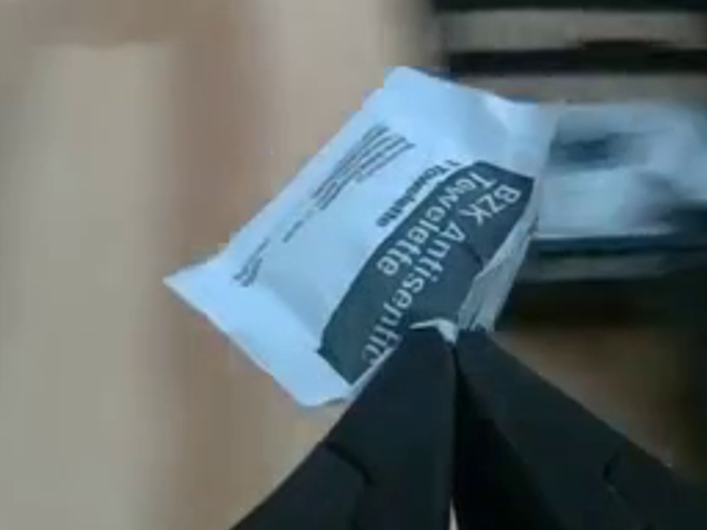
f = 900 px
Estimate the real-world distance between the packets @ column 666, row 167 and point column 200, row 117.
6.1 inches
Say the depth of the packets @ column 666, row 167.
10.7 inches
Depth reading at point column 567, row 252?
8.9 inches
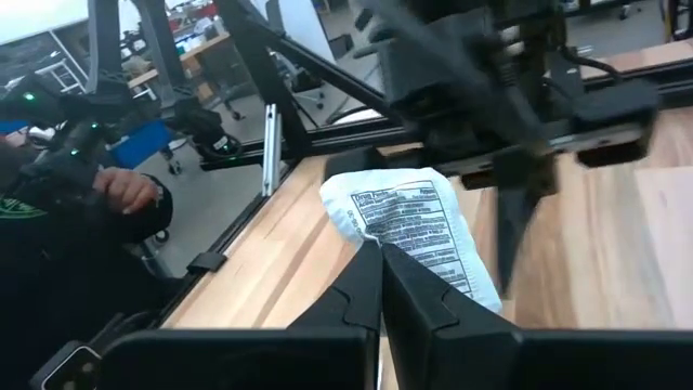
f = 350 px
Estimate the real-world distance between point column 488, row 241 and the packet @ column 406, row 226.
9.0 inches
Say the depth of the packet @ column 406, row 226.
4.8 inches
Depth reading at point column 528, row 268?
11.0 inches
